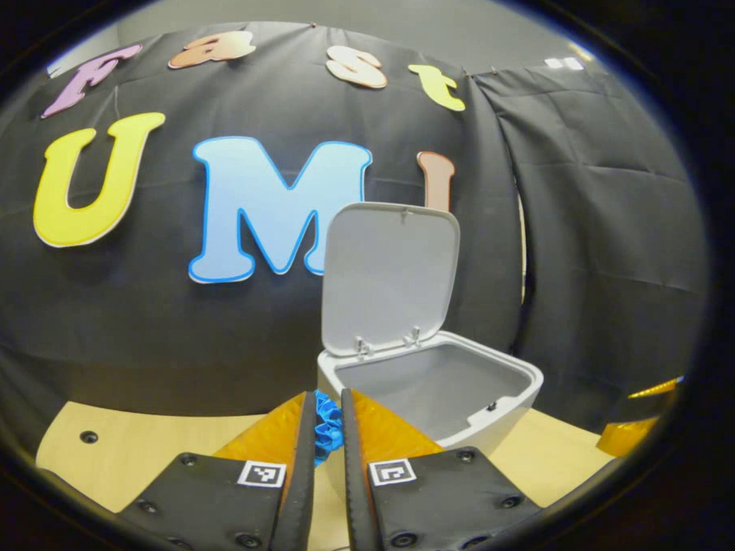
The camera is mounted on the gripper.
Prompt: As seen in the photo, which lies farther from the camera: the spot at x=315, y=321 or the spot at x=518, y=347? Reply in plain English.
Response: Comparing the spot at x=518, y=347 and the spot at x=315, y=321, the more distant object is the spot at x=518, y=347.

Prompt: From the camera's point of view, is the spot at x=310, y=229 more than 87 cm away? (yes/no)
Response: no

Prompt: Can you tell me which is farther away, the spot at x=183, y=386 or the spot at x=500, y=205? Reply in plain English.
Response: In this photo, of the spot at x=183, y=386 and the spot at x=500, y=205, the more distant one is the spot at x=500, y=205.

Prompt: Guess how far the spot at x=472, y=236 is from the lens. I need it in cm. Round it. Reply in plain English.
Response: The spot at x=472, y=236 sits 75 cm from the camera.

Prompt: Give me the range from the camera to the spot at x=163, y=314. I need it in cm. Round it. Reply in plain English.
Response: In camera coordinates, the spot at x=163, y=314 has a depth of 37 cm.

